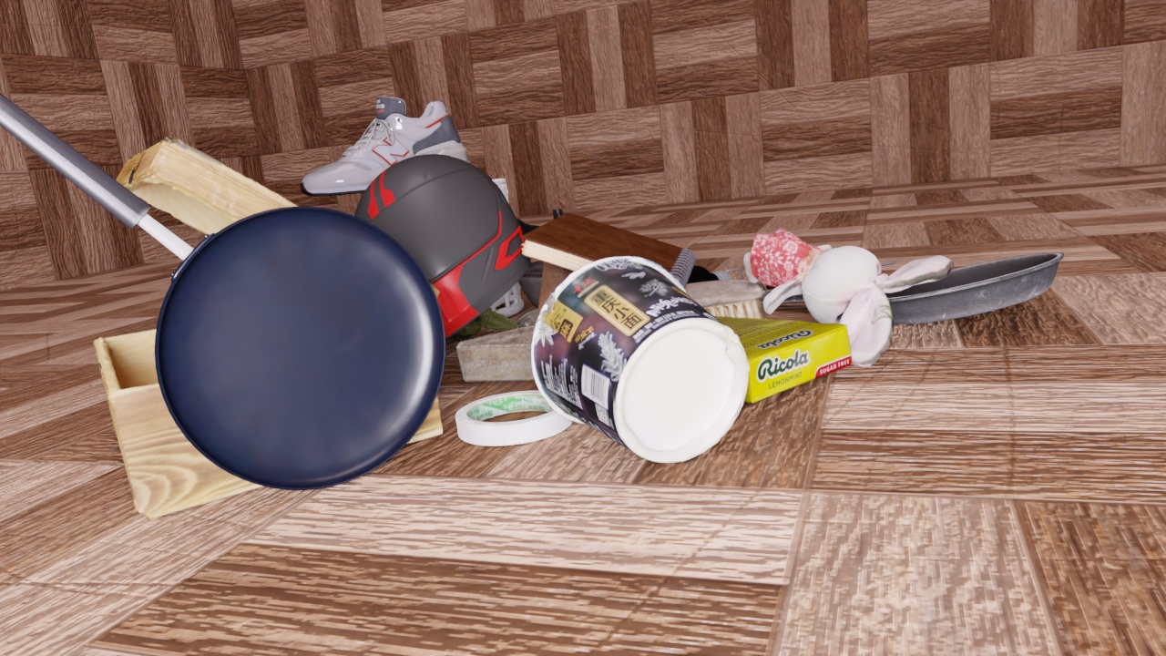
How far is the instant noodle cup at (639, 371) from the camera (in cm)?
59.8
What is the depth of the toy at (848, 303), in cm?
81.7
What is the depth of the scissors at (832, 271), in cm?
102.7
